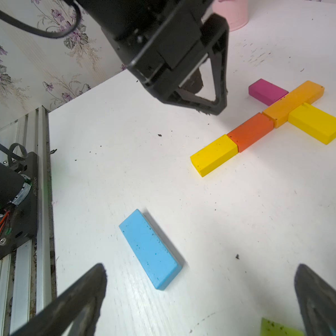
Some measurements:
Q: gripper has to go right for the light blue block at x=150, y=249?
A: no
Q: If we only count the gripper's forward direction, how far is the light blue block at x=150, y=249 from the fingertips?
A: 80 millimeters
